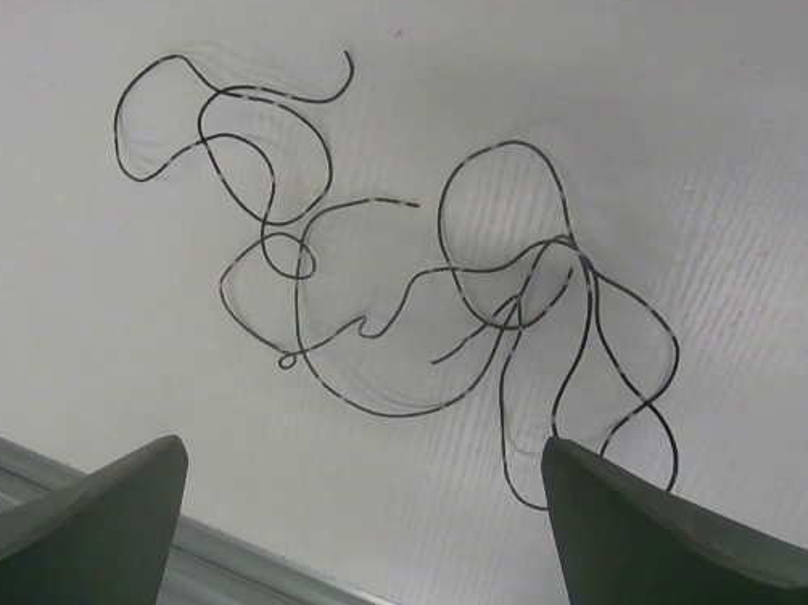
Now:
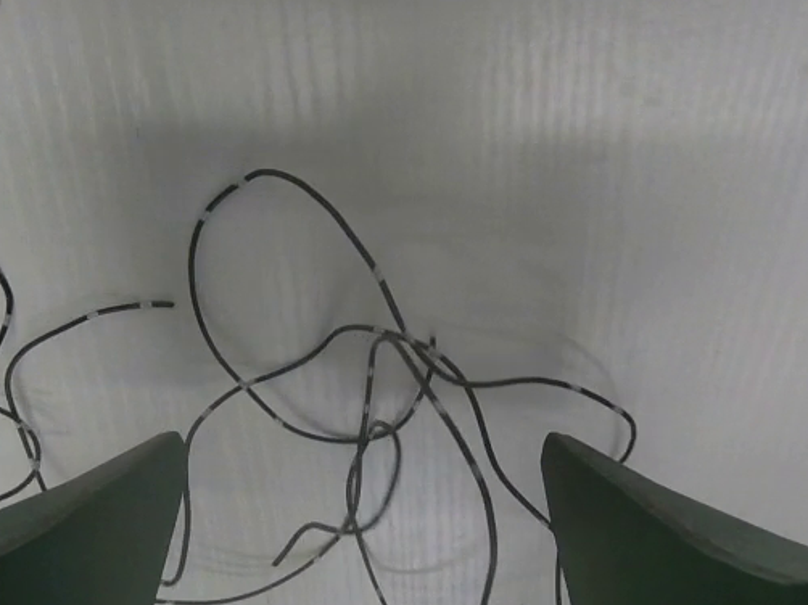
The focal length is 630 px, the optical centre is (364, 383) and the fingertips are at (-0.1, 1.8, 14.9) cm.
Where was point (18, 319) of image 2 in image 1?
[329, 194]
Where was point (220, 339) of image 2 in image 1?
[446, 236]
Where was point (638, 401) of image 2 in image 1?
[684, 346]
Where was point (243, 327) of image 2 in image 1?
[461, 233]
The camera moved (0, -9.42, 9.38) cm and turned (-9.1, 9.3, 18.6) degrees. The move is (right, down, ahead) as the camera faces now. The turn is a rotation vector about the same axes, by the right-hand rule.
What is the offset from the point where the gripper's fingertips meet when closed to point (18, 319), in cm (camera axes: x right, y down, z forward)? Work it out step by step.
In image 1: (329, 194)
Lens distortion: small
With the camera's turn undone = (329, 194) rotated by (9.1, -9.3, -18.6) degrees = (139, 113)
Disparity in y = 113 − 319 = -206 px
Pixels from centre = 113 − 383 = -270 px
Depth = (focal length × move down − pixels from centre × move ahead) ÷ disparity = (630 × (-9.42) − (-270) × 9.38) ÷ (-206) = (-5934.6 − (-2532.6)) ÷ (-206) = -3402 ÷ (-206) = 16.5 cm
Right of the camera = (x − centre x) × depth ÷ focal length = (18 − 364) × 16.5 ÷ 630 = -9.1 cm
Down from the camera = (y − centre y) × depth ÷ focal length = (319 − 383) × 16.5 ÷ 630 = -1.7 cm
From the fingertips = (right, down, depth) − fingertips = (-9.1, -1.7, 16.5) − (-0.1, 1.8, 14.9) = (-9.0, -3.5, 1.6) cm
Would closing now pinch that exact spot? no
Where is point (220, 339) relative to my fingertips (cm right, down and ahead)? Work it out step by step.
In image 1: (446, 236)
Lens distortion: small
With the camera's turn undone = (446, 236) rotated by (9.1, -9.3, -18.6) degrees = (276, 124)
Disparity in y = 124 − 339 = -215 px
Pixels from centre = 124 − 383 = -259 px
Depth = (focal length × move down − pixels from centre × move ahead) ÷ disparity = (630 × (-9.42) − (-259) × 9.38) ÷ (-215) = (-5934.6 − (-2429.42)) ÷ (-215) = -3505.18 ÷ (-215) = 16.3 cm
Right of the camera = (x − centre x) × depth ÷ focal length = (220 − 364) × 16.3 ÷ 630 = -3.7 cm
Down from the camera = (y − centre y) × depth ÷ focal length = (339 − 383) × 16.3 ÷ 630 = -1.1 cm
From the fingertips = (right, down, depth) − fingertips = (-3.7, -1.1, 16.3) − (-0.1, 1.8, 14.9) = (-3.6, -2.9, 1.4) cm
Would closing now pinch that exact spot? no
